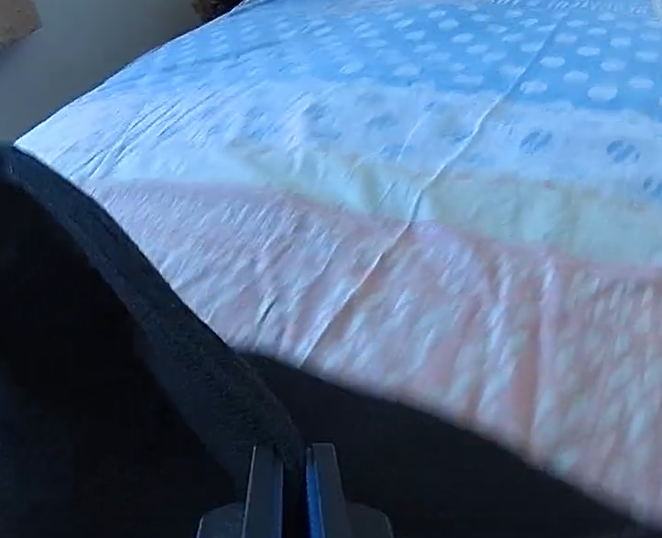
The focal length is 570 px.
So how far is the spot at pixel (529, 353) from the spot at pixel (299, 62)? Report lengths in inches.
22.9 inches
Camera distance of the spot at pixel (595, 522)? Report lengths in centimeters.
19.5 centimeters
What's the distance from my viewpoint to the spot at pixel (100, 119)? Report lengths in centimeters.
75.4 centimeters
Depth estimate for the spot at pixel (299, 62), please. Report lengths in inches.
29.1 inches
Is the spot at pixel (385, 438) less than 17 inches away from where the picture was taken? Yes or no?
Yes
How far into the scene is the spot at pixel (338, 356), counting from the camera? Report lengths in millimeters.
306 millimeters
